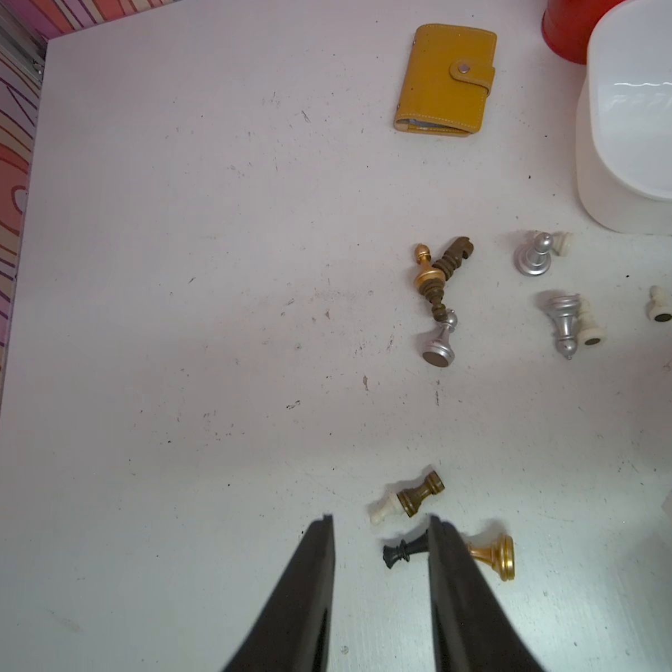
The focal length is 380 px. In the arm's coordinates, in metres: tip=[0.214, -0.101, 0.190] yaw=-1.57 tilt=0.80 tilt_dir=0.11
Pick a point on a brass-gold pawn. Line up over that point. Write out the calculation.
Brass-gold pawn: pixel (410, 495)
Where the gripper would land: (406, 495)
Error right in the image ≈ 0.003 m
Error up in the image ≈ 0.000 m
Image right, in the arm's axes = (cos(yaw), sin(yaw)) = (cos(-1.57), sin(-1.57)) = (0.001, -1.000)
Image up, in the arm's axes = (-sin(yaw), cos(yaw)) = (1.000, 0.001)
Move = error right · image right + error up · image up = 0.003 · (0.001, -1.000) + 0.000 · (1.000, 0.001) = (0.000, -0.003) m
Target = tip + move = (0.214, -0.101) + (0.000, -0.003) = (0.214, -0.104) m
Length of the move = √(0.000² + (-0.003)²) = 0.003 m
Lined up before the move (within 0.02 m)? 0.003 < 0.02, so yes
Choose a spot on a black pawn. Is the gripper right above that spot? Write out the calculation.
Black pawn: pixel (399, 551)
Where the gripper would land: (406, 495)
Error right in the image ≈ -0.006 m
Error up in the image ≈ -0.033 m
Image right, in the arm's axes = (cos(yaw), sin(yaw)) = (cos(-1.57), sin(-1.57)) = (0.001, -1.000)
Image up, in the arm's axes = (-sin(yaw), cos(yaw)) = (1.000, 0.001)
Move = error right · image right + error up · image up = -0.006 · (0.001, -1.000) + (-0.033) · (1.000, 0.001) = (-0.033, 0.006) m
Target = tip + move = (0.214, -0.101) + (-0.033, 0.006) = (0.181, -0.095) m
Length of the move = √((-0.033)² + 0.006²) = 0.034 m
Lined up (within 0.02 m)? 0.034 ≥ 0.02, so no
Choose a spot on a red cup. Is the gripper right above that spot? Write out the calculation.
Red cup: pixel (567, 45)
Where the gripper would land: (406, 495)
Error right in the image ≈ 0.157 m
Error up in the image ≈ 0.355 m
Image right, in the arm's axes = (cos(yaw), sin(yaw)) = (cos(-1.57), sin(-1.57)) = (0.001, -1.000)
Image up, in the arm's axes = (-sin(yaw), cos(yaw)) = (1.000, 0.001)
Move = error right · image right + error up · image up = 0.157 · (0.001, -1.000) + 0.355 · (1.000, 0.001) = (0.355, -0.157) m
Target = tip + move = (0.214, -0.101) + (0.355, -0.157) = (0.569, -0.258) m
Length of the move = √(0.355² + (-0.157)²) = 0.388 m
Lined up (within 0.02 m)? 0.388 ≥ 0.02, so no
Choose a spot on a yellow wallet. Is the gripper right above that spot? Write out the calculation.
Yellow wallet: pixel (451, 71)
Where the gripper would land: (406, 495)
Error right in the image ≈ 0.052 m
Error up in the image ≈ 0.335 m
Image right, in the arm's axes = (cos(yaw), sin(yaw)) = (cos(-1.57), sin(-1.57)) = (0.001, -1.000)
Image up, in the arm's axes = (-sin(yaw), cos(yaw)) = (1.000, 0.001)
Move = error right · image right + error up · image up = 0.052 · (0.001, -1.000) + 0.335 · (1.000, 0.001) = (0.335, -0.052) m
Target = tip + move = (0.214, -0.101) + (0.335, -0.052) = (0.549, -0.153) m
Length of the move = √(0.335² + (-0.052)²) = 0.339 m
Lined up (within 0.02 m)? 0.339 ≥ 0.02, so no
